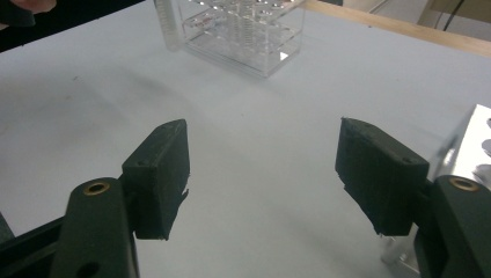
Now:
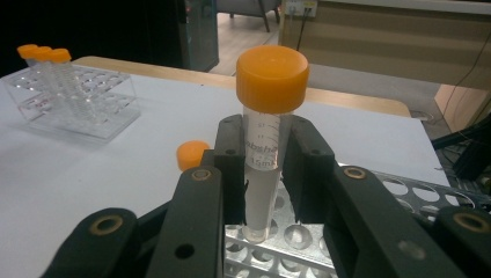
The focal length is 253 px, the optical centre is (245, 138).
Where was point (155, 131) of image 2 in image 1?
[319, 74]
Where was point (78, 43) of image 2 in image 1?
out of view
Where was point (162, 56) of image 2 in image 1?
out of view
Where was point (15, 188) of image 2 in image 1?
[183, 108]
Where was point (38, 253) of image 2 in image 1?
[211, 184]
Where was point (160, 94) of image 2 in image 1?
[319, 30]
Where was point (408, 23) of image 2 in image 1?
out of view
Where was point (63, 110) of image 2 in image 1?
[228, 33]
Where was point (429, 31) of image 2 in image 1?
out of view
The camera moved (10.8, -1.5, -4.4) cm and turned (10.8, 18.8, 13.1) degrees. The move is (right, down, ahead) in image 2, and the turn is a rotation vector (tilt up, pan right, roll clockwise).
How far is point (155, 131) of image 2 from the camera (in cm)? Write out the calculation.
Same point in image 1: (319, 74)
Lens distortion: small
With the camera's turn undone = (319, 74) rotated by (-10.8, -18.8, -13.1) degrees = (224, 119)
Disparity in x = 224 − 155 = 69 px
Pixels from centre = 224 − 245 = -21 px
Depth = (focal length × move right − pixels from centre × move ahead) ÷ disparity = (253 × 10.8 − (-21) × (-4.4)) ÷ 69 = (2732.4 − 92.4) ÷ 69 = 2640 ÷ 69 = 38.3 cm
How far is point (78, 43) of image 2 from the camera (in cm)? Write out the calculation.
Same point in image 1: out of view, so can't triangulate
Estimated depth ≈ 112.9 cm
